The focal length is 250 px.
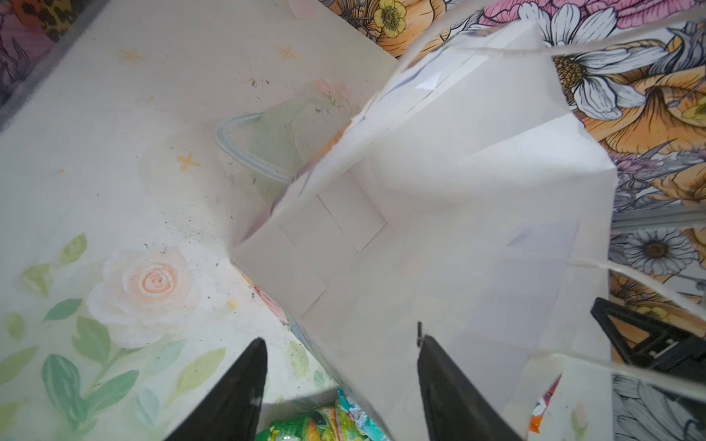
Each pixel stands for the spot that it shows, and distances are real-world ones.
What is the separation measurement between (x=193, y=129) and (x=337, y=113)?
20.4 cm

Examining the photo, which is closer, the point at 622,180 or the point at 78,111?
the point at 78,111

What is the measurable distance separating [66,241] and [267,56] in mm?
319

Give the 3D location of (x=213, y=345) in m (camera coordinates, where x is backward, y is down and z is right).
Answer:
(-0.281, 0.142, -0.149)

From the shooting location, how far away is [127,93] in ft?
0.95

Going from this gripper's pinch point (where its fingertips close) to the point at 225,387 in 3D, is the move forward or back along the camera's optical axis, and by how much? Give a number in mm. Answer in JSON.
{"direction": "back", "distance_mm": 20}

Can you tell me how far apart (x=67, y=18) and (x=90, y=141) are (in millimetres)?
172

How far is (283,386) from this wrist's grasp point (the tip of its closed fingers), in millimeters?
265

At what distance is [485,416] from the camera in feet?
0.20

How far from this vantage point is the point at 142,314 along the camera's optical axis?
26.2 centimetres

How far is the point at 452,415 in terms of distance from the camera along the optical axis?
0.235 feet

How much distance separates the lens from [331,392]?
0.32 m

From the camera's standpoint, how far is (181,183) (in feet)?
0.97

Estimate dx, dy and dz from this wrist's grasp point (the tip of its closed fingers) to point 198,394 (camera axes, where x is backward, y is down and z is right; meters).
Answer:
(-0.175, 0.134, -0.158)

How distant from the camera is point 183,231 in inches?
11.37

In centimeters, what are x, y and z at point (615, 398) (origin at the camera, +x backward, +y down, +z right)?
(-61.5, 43.2, 67.3)

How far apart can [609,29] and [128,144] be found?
0.66 metres

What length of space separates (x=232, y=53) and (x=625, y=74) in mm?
612

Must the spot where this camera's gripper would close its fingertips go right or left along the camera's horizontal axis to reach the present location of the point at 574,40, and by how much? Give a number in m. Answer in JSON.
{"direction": "right", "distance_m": 0.354}

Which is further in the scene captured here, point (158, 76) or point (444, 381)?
point (158, 76)

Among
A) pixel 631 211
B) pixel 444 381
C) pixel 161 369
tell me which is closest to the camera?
pixel 444 381

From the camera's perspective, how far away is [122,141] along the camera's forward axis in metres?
0.28

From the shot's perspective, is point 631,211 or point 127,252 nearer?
point 127,252

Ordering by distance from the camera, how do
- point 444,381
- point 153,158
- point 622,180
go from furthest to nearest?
point 622,180
point 153,158
point 444,381

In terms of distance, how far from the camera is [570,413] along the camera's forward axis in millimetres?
497

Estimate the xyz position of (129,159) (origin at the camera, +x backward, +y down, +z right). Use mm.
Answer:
(-280, -56, -243)

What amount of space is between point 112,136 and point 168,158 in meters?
0.06
